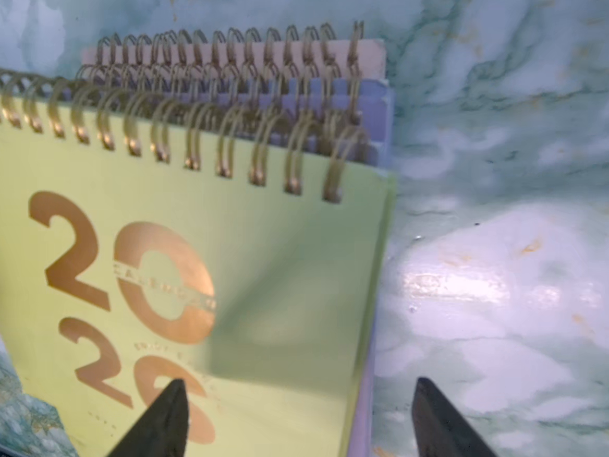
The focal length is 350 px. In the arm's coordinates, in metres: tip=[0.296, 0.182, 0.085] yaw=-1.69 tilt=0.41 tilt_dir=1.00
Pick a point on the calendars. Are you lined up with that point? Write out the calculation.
Calendars: at (257, 245)
Where the gripper would land: (351, 270)
Gap right in the image ~ -0.006 m
Gap up in the image ~ 0.044 m
Image right, in the arm's axes = (cos(yaw), sin(yaw)) = (cos(-1.69), sin(-1.69)) = (-0.119, -0.993)
Image up, in the arm's axes = (-sin(yaw), cos(yaw)) = (0.993, -0.119)
Move = gap right * image right + gap up * image up = -0.006 * (-0.119, -0.993) + 0.044 * (0.993, -0.119) = (0.044, 0.001) m
Target = tip + move = (0.296, 0.182) + (0.044, 0.001) = (0.340, 0.183) m
Length of the move = sqrt(0.044**2 + 0.001**2) = 0.044 m
Lined up (within 0.02 m)? 0.044 >= 0.02, so no
